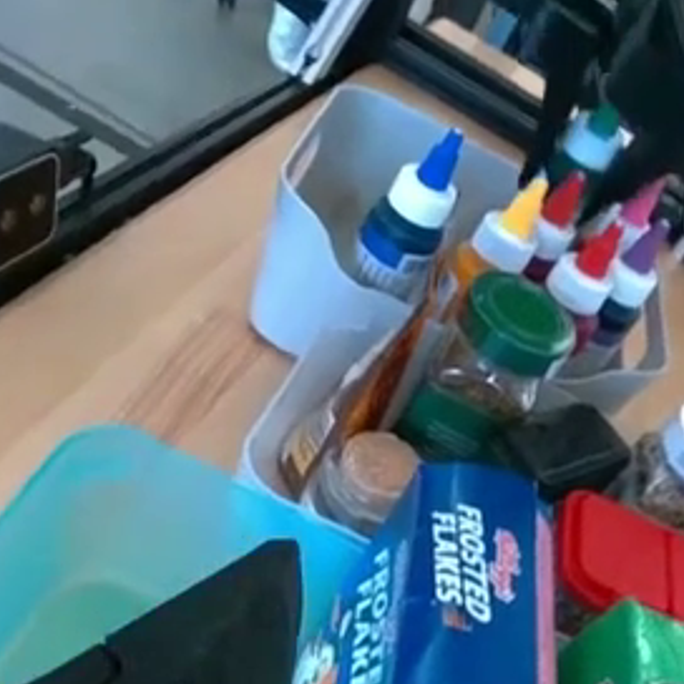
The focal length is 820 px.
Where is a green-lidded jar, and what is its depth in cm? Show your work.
Pixel: (514, 335)
Endpoints: (444, 349), (534, 399)
Size in the image = √((534 - 444)² + (399 - 349)²) = 103 px
True size ≈ 3.8 cm
Depth = focal length · true size / size in the image = 820 · 3.8 / 103 = 30.3 cm
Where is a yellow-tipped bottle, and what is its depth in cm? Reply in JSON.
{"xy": [496, 252], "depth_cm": 35.5}
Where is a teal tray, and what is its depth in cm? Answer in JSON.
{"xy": [126, 519], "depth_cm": 26.0}
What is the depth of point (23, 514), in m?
0.22
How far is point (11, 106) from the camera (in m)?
1.77
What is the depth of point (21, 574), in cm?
24.2
